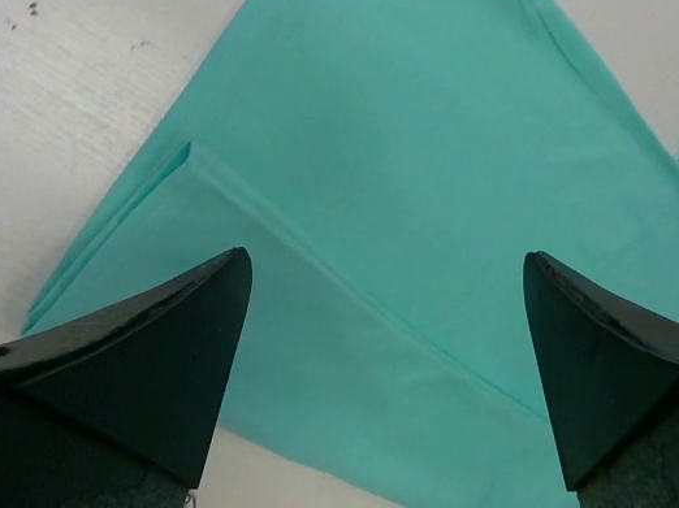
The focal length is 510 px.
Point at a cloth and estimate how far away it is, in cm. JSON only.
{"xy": [401, 124], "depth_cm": 31.1}
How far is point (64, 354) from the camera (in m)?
0.074
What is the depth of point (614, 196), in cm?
42.5
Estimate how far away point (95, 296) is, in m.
0.230
